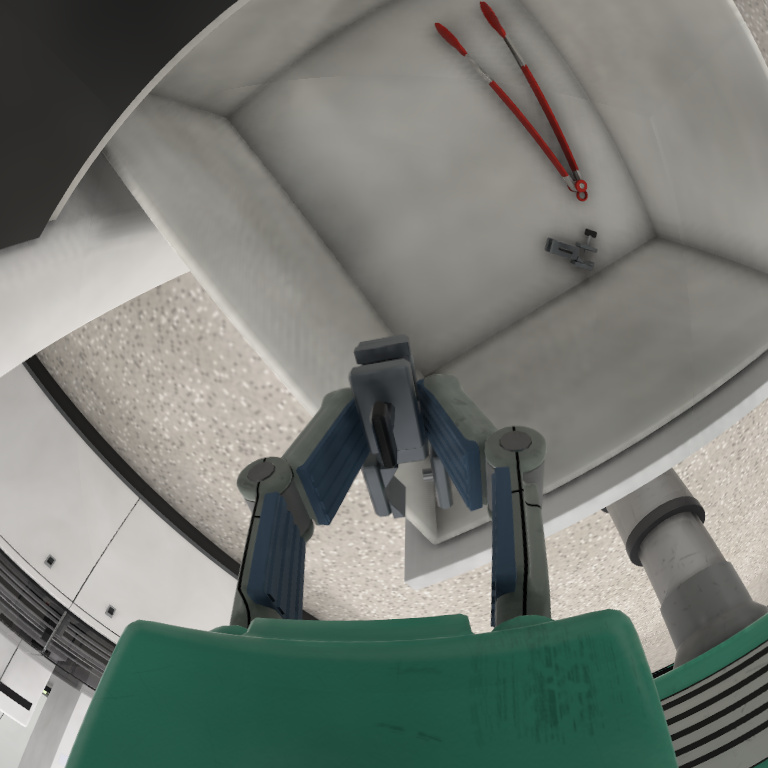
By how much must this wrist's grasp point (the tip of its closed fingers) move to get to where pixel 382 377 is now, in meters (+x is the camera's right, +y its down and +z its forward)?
(-0.004, -0.016, -0.016)

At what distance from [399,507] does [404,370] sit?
0.065m

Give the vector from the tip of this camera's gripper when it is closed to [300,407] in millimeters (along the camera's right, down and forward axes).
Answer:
(-298, 69, 1237)

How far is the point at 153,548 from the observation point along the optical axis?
4.623 ft

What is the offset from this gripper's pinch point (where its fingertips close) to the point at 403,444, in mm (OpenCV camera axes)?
(3, 5, -5)

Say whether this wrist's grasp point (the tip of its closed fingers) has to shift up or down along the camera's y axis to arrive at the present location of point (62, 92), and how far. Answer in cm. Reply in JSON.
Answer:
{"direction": "up", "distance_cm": 11.7}

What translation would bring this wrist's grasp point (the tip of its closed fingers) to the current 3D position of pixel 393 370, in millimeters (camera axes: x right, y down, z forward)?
(-1, -18, -17)

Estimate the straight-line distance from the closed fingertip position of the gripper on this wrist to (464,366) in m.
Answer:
0.385

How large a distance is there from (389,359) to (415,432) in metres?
0.027

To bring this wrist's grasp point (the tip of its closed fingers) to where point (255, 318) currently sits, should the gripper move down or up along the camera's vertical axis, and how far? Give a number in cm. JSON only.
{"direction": "up", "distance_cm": 5.4}

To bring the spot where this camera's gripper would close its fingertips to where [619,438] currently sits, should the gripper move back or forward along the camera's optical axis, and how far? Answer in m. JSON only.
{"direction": "forward", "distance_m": 0.125}

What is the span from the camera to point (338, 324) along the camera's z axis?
1.167 ft

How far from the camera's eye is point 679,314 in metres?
0.297

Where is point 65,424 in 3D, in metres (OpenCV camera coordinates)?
(-1.375, 0.175, 1.303)

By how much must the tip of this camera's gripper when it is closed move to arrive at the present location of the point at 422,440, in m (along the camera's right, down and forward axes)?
(0.008, 0.004, -0.005)

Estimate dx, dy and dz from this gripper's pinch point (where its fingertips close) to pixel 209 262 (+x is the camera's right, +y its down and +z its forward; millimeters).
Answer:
(-109, -87, 88)

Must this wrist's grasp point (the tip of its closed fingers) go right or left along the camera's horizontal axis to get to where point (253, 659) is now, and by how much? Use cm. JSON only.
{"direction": "left", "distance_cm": 1.9}

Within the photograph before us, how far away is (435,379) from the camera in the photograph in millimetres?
123

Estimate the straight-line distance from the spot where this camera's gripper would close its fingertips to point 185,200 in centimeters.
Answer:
21.5

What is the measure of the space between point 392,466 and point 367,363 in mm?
42
